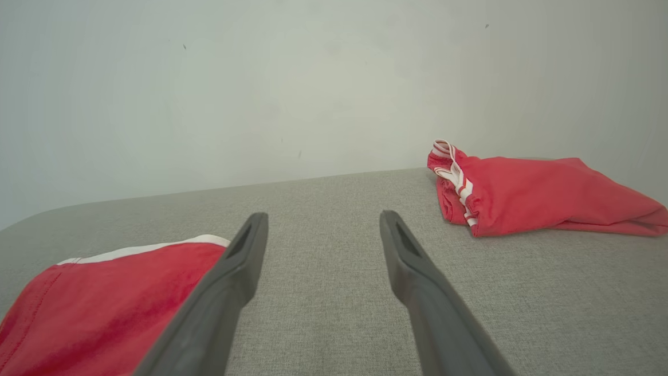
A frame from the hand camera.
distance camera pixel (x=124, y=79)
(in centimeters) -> 60.8
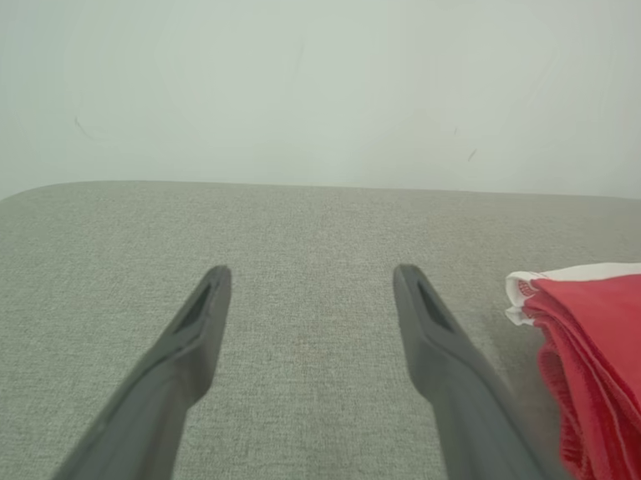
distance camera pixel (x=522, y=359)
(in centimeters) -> 23.9
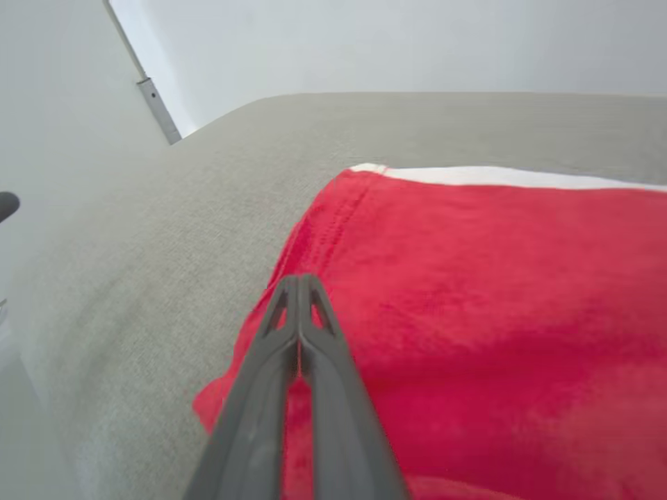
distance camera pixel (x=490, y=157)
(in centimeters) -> 23.6
